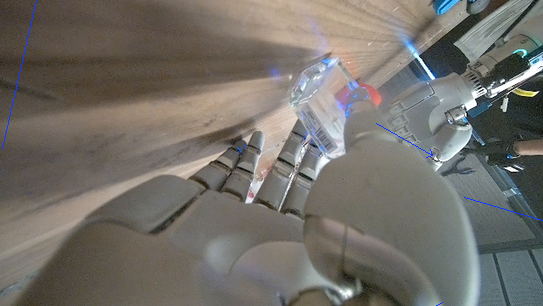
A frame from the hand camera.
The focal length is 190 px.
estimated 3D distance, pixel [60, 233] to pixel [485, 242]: 238.7 cm.
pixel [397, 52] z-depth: 32.7 cm.
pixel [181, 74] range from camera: 7.0 cm.
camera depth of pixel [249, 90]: 11.3 cm.
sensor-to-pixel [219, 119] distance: 12.0 cm.
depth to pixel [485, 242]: 152.6 cm.
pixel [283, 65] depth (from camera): 11.3 cm.
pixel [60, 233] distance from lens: 11.6 cm.
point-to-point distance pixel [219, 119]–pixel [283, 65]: 5.0 cm.
